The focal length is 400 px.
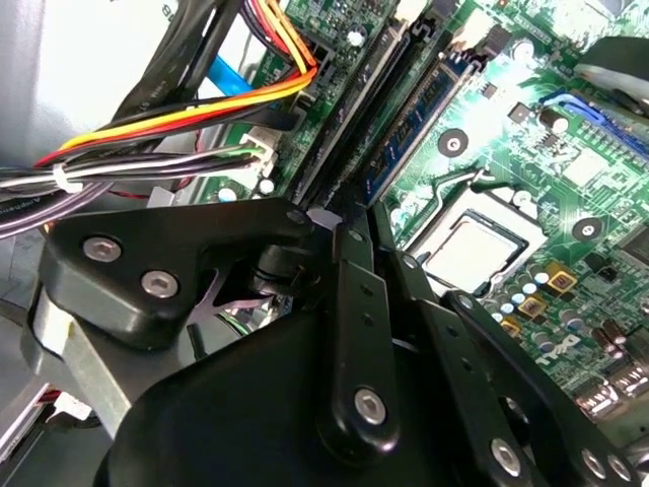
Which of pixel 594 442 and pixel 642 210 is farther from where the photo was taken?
pixel 642 210

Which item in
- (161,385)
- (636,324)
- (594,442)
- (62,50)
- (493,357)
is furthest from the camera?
(636,324)

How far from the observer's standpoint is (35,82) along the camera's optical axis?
178 mm

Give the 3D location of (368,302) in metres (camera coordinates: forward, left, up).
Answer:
(0.092, -0.010, -0.014)

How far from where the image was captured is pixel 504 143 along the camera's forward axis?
6.27 inches

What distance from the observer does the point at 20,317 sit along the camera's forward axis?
0.14 meters

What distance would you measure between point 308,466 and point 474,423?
3.2 cm

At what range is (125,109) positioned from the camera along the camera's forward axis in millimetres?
111

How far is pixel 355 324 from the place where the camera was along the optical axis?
3.26 inches

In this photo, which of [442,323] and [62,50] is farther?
[62,50]

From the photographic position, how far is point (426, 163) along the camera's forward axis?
0.17 meters

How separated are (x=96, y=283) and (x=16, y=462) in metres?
0.18

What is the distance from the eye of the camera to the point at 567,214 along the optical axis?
0.17 meters

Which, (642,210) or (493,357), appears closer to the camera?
(493,357)

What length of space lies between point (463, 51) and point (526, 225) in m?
0.08

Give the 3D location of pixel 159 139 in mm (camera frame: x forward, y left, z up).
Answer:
(121, 49, 30)

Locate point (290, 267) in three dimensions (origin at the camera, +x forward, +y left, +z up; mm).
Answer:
(113, 9, -8)

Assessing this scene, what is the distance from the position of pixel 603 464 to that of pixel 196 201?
17.3cm

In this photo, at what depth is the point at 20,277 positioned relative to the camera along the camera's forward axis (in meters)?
0.16

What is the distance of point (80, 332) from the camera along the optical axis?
0.235 feet

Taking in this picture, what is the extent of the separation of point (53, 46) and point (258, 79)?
3.67 inches

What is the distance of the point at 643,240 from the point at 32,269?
265 millimetres

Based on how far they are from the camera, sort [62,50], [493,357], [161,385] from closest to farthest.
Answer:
[161,385] < [493,357] < [62,50]
